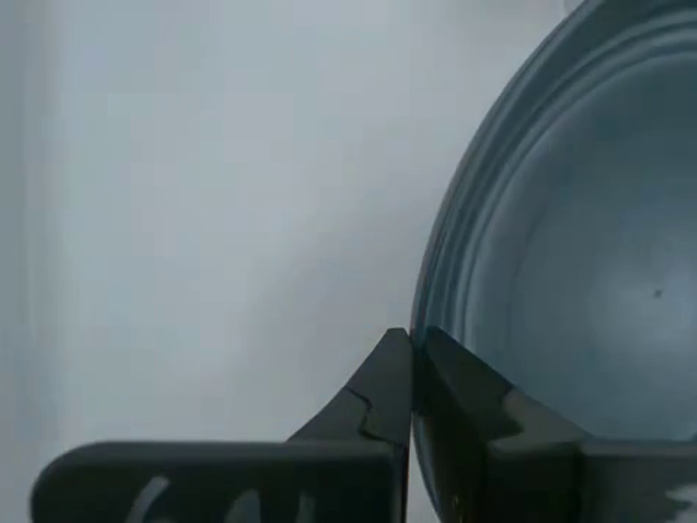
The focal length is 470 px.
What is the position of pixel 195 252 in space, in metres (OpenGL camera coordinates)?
(-0.074, 0.004, -0.231)

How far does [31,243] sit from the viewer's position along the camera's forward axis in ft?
0.692

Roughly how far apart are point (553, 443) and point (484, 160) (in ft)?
0.232

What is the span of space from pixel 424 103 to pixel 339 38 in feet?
0.201

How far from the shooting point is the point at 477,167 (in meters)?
0.108

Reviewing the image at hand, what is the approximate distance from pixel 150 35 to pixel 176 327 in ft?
0.487

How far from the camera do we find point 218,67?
0.813ft

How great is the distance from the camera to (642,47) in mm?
118

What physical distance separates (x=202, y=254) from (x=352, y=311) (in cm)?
8.0

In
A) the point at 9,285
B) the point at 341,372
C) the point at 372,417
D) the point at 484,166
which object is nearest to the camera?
the point at 372,417

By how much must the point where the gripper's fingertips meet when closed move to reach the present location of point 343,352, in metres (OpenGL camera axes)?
(-0.017, -0.027, -0.132)

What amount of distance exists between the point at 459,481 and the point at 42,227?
0.217 meters

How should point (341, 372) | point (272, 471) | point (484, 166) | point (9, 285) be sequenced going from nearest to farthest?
point (272, 471), point (484, 166), point (9, 285), point (341, 372)

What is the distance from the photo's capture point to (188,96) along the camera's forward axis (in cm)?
24.2

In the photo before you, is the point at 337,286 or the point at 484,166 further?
the point at 337,286

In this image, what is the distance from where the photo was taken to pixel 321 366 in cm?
23.7

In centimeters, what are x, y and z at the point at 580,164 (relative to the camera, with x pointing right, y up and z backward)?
(6.2, 2.6, -12.3)

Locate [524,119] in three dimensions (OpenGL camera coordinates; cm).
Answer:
(4.3, 3.4, -11.2)

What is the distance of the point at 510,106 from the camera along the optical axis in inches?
4.25

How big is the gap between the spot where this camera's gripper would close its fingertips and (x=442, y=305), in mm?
12

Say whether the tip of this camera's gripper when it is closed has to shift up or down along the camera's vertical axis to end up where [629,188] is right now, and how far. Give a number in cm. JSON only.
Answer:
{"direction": "up", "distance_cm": 4.0}

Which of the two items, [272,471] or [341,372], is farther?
[341,372]

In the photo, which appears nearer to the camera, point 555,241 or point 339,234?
point 555,241

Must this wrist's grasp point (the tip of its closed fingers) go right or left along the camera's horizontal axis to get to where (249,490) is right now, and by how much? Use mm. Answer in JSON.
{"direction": "left", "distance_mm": 22}

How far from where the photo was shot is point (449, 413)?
73 millimetres

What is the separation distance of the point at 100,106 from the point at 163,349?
12.1 cm

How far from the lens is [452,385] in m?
0.074
